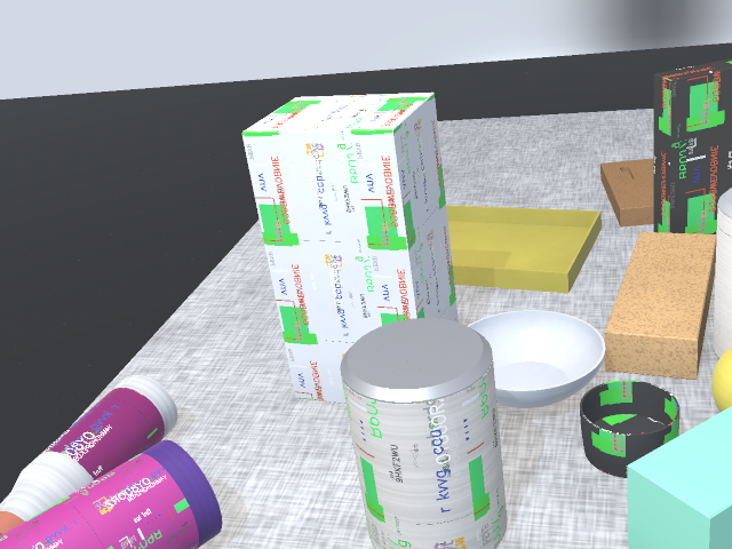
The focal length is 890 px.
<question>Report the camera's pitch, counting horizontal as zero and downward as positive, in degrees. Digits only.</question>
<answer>25</answer>
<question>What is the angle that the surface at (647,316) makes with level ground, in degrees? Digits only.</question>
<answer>0</answer>
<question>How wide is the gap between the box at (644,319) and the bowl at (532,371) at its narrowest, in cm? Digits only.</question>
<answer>0.5</answer>
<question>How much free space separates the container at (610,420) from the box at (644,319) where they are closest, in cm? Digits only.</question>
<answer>5.3</answer>
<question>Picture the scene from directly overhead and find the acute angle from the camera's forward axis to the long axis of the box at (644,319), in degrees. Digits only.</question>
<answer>27</answer>
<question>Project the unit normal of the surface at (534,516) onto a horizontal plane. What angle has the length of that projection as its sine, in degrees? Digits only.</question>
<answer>0</answer>
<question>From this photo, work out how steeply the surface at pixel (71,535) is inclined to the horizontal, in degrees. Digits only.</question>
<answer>30</answer>
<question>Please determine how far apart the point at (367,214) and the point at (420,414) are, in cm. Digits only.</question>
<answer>15.7</answer>
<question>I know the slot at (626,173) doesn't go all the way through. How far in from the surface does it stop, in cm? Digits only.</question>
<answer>0.4</answer>
